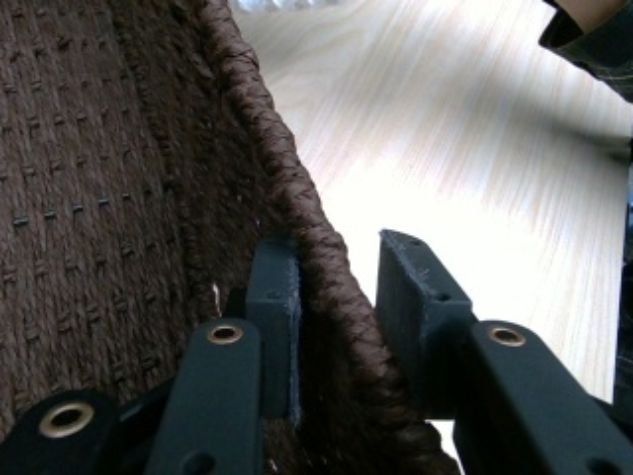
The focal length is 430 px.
<question>Which is further off, the surface at (x=2, y=404) or the surface at (x=479, y=171)?</question>
<answer>surface at (x=479, y=171)</answer>
<question>How far do you reckon the surface at (x=46, y=165) is from the surface at (x=568, y=192)? [centimeters] Digits only.</question>
<answer>32.9</answer>
<question>Need to know if the surface at (x=410, y=72) is further from the camera than the surface at (x=111, y=145). Answer yes or no.</question>
<answer>yes</answer>
<question>Pick the farther one: the surface at (x=125, y=210) or the surface at (x=568, y=192).</question>
<answer>surface at (x=568, y=192)</answer>
<question>Give the depth of the surface at (x=46, y=165) relative to the camera. [centimeters] Digits only.</question>
<answer>19.9</answer>
